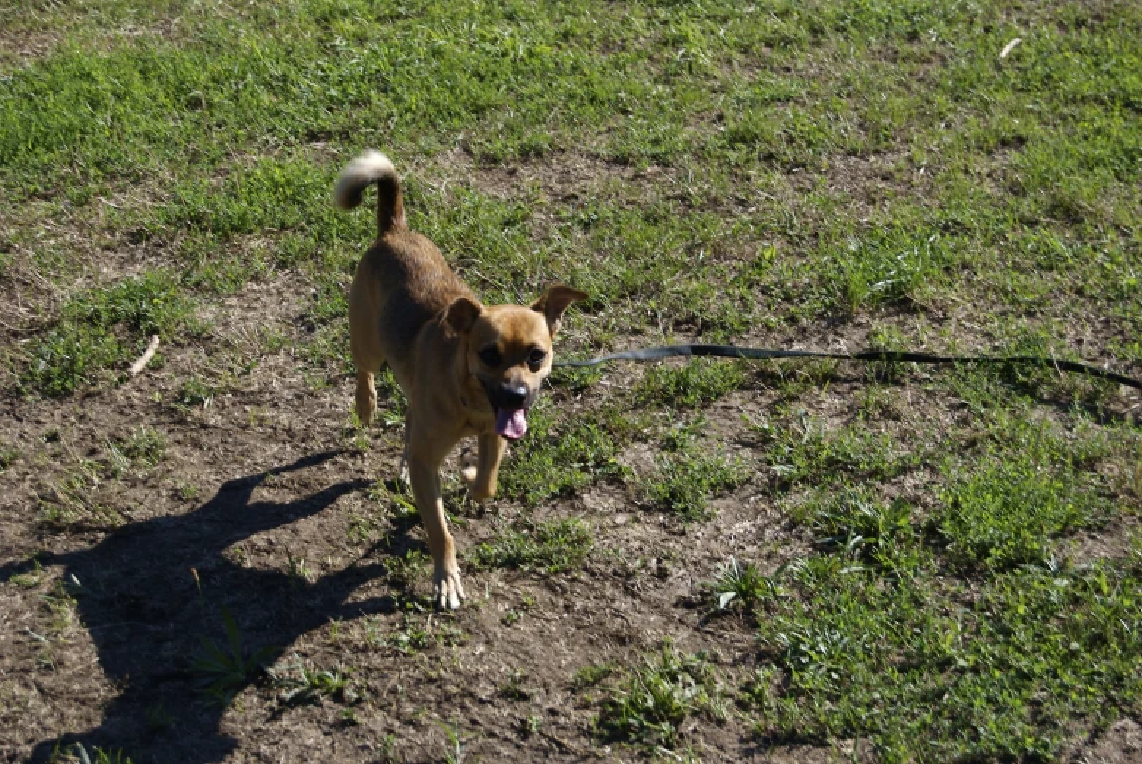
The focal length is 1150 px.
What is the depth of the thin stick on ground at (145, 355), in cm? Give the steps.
Opposite edges: (159, 337), (130, 377)
Physical size ≈ 28.0 cm
Size in pixels = √((159 − 130)² + (377 − 337)²) = 49 px
Depth = focal length × physical size / size in pixels = 1150 × 28.0 / 49 = 657.1 cm
